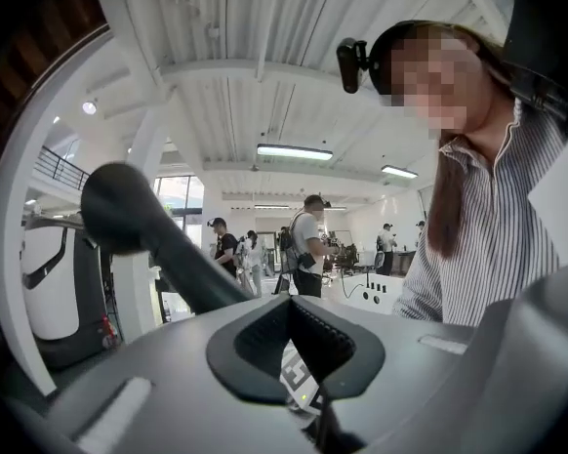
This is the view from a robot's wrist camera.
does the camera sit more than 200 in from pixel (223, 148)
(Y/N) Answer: N
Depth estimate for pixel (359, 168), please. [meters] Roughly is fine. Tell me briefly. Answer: The camera sees pixel (359, 168) at a depth of 3.33 m.
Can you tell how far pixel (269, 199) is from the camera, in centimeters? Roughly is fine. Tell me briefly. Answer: From where the picture was taken, pixel (269, 199) is about 483 cm away.
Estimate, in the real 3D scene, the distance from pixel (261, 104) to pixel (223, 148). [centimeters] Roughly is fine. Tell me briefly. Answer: The segment joining pixel (261, 104) and pixel (223, 148) has a length of 117 cm.
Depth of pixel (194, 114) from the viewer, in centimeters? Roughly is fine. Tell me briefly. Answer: Pixel (194, 114) has a depth from the camera of 156 cm.
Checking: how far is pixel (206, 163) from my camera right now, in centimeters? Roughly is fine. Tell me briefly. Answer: The estimated depth of pixel (206, 163) from the camera is 269 cm.
